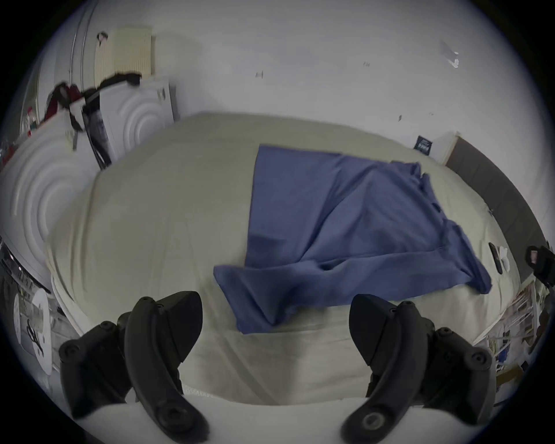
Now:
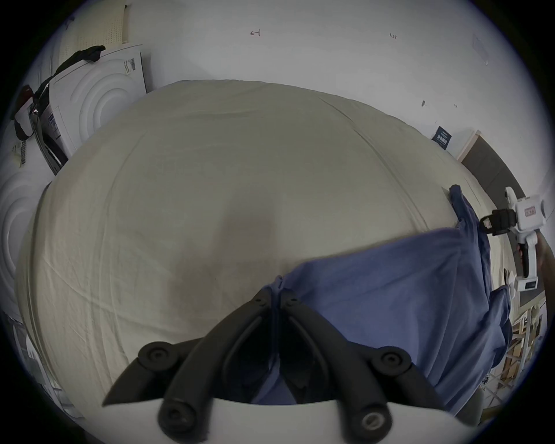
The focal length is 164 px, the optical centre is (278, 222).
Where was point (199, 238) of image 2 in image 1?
[242, 184]
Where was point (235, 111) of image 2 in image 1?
[252, 135]
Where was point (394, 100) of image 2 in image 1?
[374, 119]
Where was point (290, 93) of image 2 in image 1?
[288, 123]
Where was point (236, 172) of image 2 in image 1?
[257, 164]
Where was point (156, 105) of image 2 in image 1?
[193, 128]
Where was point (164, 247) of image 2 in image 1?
[224, 188]
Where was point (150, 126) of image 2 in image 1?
[197, 141]
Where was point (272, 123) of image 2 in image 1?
[275, 142]
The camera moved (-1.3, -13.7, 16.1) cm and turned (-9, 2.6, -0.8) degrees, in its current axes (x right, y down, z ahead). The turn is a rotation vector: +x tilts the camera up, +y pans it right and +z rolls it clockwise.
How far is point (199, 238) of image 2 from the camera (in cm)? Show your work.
Match in image 1: (242, 184)
Lens distortion: small
Corrected for the turn = (242, 184) rotated by (9, -2.6, 0.8) degrees = (233, 154)
Parallax in y = 154 - 238 = -84 px
Pixels from centre = 154 - 222 = -68 px
Depth = (focal length * move down - pixels from centre * move ahead) / parallax = (164 * (-13.7) - (-68) * 16.1) / (-84) = (-2246.8 - (-1094.8)) / (-84) = -1152 / (-84) = 13.7 cm
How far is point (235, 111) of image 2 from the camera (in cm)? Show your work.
Match in image 1: (252, 135)
Lens distortion: too large to triangulate
Depth by eye ≈ 28.3 cm
